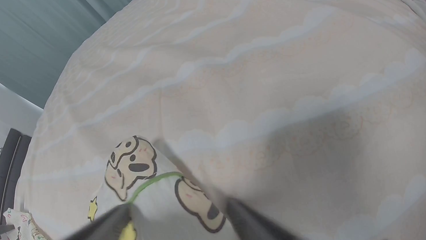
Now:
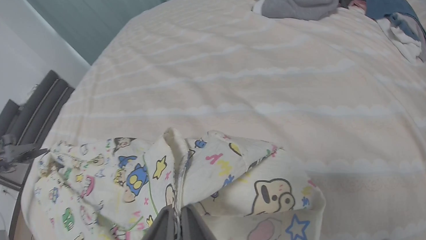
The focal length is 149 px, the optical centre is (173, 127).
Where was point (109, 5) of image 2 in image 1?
[50, 44]
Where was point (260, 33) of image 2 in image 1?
[237, 21]
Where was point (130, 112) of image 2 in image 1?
[61, 222]
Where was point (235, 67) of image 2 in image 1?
[212, 113]
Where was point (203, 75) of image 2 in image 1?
hidden
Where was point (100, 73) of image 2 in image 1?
[39, 137]
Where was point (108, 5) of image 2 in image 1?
[49, 44]
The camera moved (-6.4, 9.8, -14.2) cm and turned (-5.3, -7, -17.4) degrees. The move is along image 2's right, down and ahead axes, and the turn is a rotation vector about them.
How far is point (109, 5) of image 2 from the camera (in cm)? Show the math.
Same point in image 1: (50, 44)
Lens distortion: too large to triangulate
Depth by eye ≈ 122.0 cm
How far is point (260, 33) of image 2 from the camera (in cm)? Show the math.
Same point in image 1: (237, 21)
Lens distortion: too large to triangulate
Depth by eye ≈ 25.9 cm
